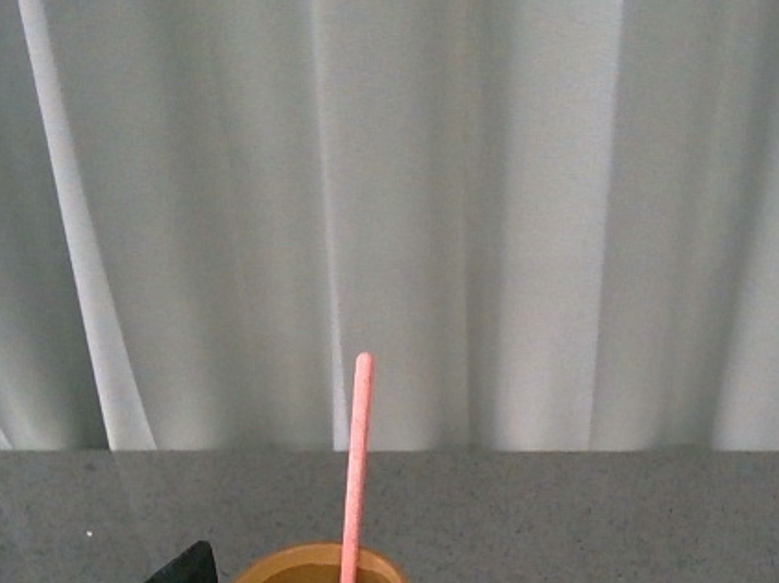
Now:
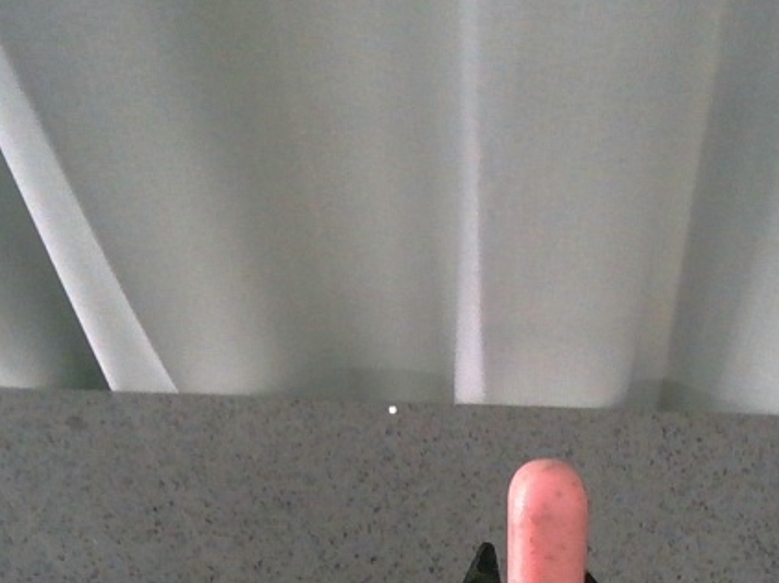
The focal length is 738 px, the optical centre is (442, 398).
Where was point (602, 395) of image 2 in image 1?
[422, 441]
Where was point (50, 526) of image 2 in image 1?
[77, 514]
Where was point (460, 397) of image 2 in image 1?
[337, 446]
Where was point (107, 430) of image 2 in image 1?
[111, 466]
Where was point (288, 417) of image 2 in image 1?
[229, 458]
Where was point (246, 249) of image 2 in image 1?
[209, 353]
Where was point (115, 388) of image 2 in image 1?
[114, 448]
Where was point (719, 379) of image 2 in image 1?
[491, 432]
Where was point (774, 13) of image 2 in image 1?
[480, 235]
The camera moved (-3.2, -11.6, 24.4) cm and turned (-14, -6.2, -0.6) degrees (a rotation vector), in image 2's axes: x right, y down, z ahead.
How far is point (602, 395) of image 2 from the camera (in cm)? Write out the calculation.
Same point in image 1: (422, 441)
Lens distortion: small
With the camera's turn undone = (422, 441) rotated by (14, 6.2, 0.6) degrees = (503, 259)
Shift in y = 259 - 395 = -136 px
Pixels from centre = 259 - 398 = -139 px
Depth = (focal length · move down - pixels from centre · move ahead) / shift = (738 · (-11.6) - (-139) · 24.4) / (-136) = (-8560.8 - (-3391.6)) / (-136) = -5169.2 / (-136) = 38.0 cm
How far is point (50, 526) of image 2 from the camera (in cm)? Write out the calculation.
Same point in image 1: (77, 514)
Lens distortion: small
With the camera's turn undone = (77, 514) rotated by (14, 6.2, 0.6) degrees = (174, 328)
Shift in y = 328 - 526 = -198 px
Pixels from centre = 328 - 398 = -70 px
Depth = (focal length · move down - pixels from centre · move ahead) / shift = (738 · (-11.6) - (-70) · 24.4) / (-198) = (-8560.8 - (-1708)) / (-198) = -6852.8 / (-198) = 34.6 cm
